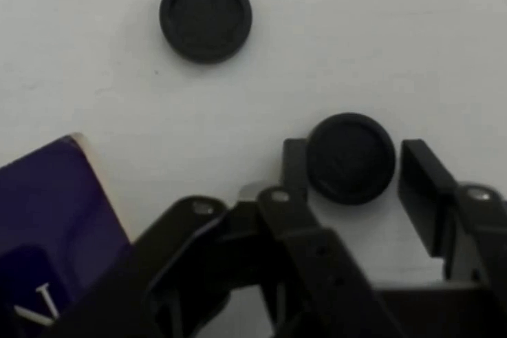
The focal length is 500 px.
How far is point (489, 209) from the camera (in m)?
0.120
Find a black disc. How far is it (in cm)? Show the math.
Pixel: (350, 160)
Opposite edges: (350, 113), (350, 204)
Size in pixels = 204 - 113 = 91 px
True size ~ 3.0 cm
Depth = focal length * true size / size in pixels = 500 * 3.0 / 91 = 16.5 cm
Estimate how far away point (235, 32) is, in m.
0.171
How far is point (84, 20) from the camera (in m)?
0.172
